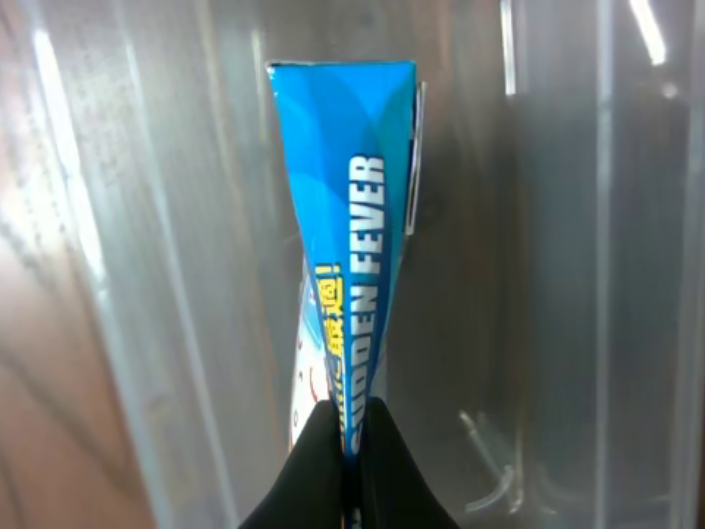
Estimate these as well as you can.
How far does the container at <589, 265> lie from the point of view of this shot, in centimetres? 20.3 cm from the camera.
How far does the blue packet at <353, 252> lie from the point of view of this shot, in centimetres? 6.8 cm from the camera.
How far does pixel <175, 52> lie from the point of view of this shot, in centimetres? 18.5 cm from the camera.
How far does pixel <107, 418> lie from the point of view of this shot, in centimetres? 22.8 cm from the camera.
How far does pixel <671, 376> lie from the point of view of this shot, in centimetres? 21.5 cm from the camera.
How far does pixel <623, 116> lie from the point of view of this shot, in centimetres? 18.7 cm from the camera.
